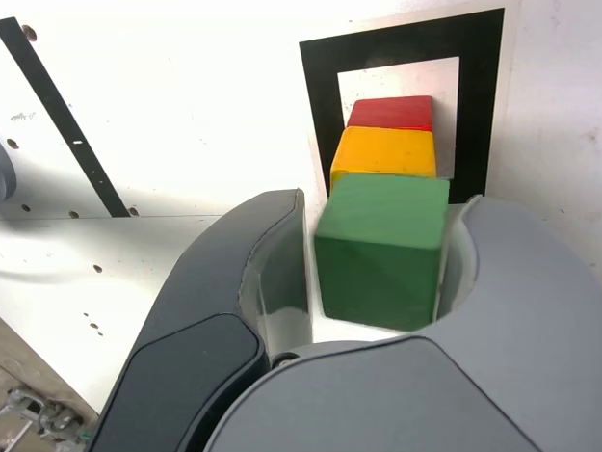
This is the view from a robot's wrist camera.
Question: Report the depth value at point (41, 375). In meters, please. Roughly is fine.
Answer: 2.59 meters

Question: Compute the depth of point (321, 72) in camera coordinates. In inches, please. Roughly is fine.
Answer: 8 inches

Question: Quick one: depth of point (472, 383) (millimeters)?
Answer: 54 millimeters

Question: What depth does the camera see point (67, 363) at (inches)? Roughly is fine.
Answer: 21 inches

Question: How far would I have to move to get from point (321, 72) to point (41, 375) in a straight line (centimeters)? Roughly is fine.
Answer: 321 centimeters

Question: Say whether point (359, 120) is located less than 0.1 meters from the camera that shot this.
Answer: No

